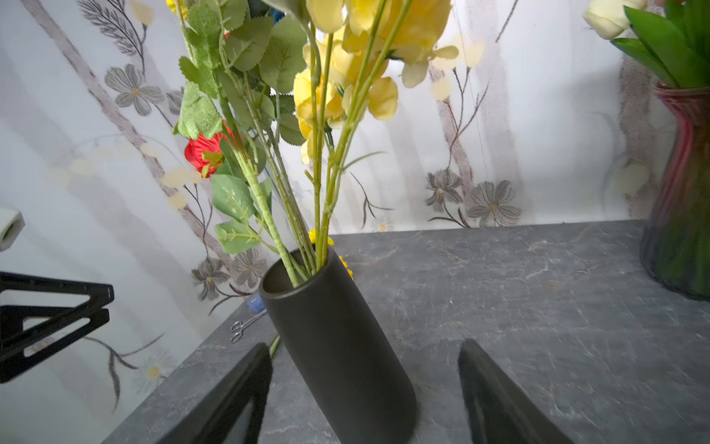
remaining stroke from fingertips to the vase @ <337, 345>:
3.1 in
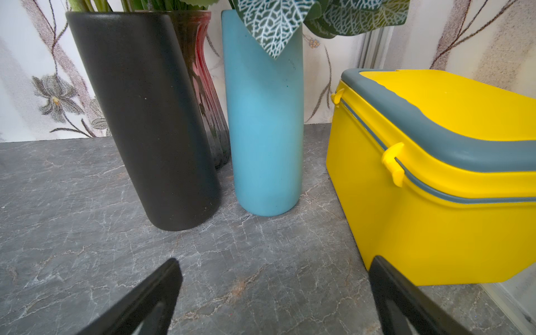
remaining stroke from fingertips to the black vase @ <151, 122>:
4.3 in
